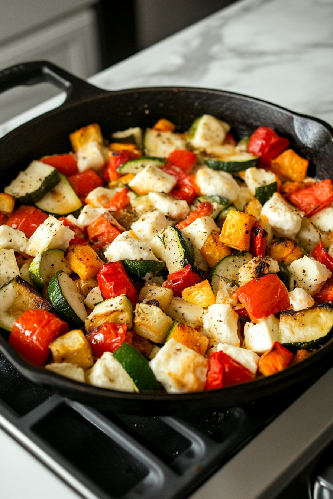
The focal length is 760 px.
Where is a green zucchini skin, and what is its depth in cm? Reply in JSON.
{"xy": [136, 368], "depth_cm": 54.5}
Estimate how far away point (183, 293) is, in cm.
62.6
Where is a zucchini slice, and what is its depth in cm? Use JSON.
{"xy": [67, 300], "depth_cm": 59.3}
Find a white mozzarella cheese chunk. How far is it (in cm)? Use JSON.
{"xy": [180, 368], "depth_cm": 54.3}
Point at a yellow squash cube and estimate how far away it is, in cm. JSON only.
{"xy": [72, 349], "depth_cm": 56.0}
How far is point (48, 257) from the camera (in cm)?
63.3
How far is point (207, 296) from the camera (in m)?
0.619
